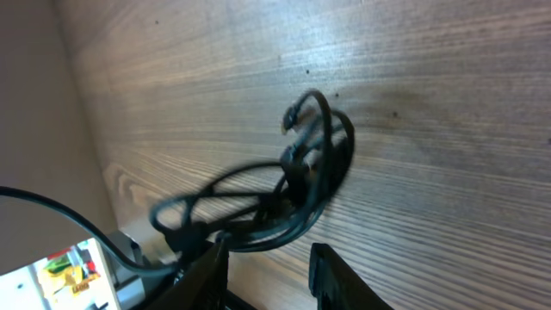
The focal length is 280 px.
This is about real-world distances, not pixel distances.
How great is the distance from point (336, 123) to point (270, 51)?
0.321 ft

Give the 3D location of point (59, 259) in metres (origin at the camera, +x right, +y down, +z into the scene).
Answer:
(-1.518, 0.751, 1.971)

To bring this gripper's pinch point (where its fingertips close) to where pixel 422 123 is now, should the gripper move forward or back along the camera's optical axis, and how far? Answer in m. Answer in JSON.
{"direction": "forward", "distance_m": 0.106}

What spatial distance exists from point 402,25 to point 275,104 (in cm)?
13.6

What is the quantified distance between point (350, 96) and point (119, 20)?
0.449 m

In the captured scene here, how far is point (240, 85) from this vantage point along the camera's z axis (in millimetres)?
317

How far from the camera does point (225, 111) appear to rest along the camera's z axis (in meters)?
0.347

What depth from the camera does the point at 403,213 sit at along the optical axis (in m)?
0.229

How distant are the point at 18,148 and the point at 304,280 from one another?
0.762m

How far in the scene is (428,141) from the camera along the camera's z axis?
0.660 feet

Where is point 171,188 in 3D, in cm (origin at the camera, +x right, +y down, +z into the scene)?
(-18.7, 6.3, 51.8)

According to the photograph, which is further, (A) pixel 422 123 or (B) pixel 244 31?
(B) pixel 244 31

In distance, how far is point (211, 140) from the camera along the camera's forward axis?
387 mm

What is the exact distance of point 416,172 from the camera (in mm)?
213

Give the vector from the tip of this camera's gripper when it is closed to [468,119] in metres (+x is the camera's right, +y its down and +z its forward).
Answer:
(0.128, -0.058, 0.086)

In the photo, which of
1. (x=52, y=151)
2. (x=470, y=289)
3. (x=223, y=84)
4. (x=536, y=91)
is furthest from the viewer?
(x=52, y=151)

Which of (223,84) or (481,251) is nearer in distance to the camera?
(481,251)

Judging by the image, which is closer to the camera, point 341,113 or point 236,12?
point 341,113

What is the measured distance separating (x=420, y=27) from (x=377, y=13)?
0.107 feet

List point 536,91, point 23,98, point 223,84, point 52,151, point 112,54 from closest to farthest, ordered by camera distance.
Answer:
point 536,91 < point 223,84 < point 112,54 < point 23,98 < point 52,151

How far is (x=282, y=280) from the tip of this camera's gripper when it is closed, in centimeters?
30.2

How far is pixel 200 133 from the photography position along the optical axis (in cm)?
40.0

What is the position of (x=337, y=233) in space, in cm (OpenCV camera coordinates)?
(6.6, 8.0, 28.2)

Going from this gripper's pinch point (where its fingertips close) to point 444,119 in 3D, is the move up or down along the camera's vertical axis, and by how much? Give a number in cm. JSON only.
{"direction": "up", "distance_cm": 5.9}

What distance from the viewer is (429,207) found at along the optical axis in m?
0.214

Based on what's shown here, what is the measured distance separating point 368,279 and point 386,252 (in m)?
0.041

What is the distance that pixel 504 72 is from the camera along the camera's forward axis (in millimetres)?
163
